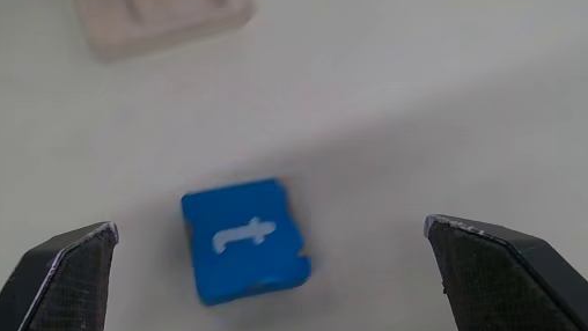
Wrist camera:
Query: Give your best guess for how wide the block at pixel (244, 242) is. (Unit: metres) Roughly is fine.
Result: Around 0.03 meters across.
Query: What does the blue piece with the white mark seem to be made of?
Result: It seems to be made of plastic.
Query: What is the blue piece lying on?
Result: The blue piece is lying on a plain, pale flat surface.
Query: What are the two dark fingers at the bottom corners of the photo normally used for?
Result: Gripping and picking up objects
